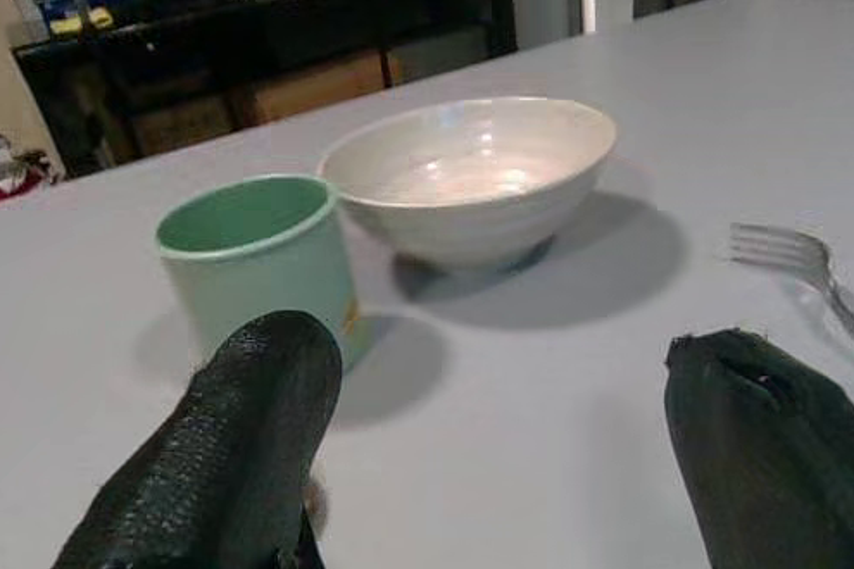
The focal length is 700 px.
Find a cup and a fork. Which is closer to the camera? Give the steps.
Cup: at (254, 249), depth ≈ 25.5 cm
Fork: at (799, 254), depth ≈ 35.0 cm
Comparison: 25.5 < 35.0
Closer: cup
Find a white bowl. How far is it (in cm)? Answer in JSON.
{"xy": [464, 181], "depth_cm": 42.5}
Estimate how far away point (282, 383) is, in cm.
7.9
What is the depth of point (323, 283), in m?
0.287
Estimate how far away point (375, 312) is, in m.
0.358
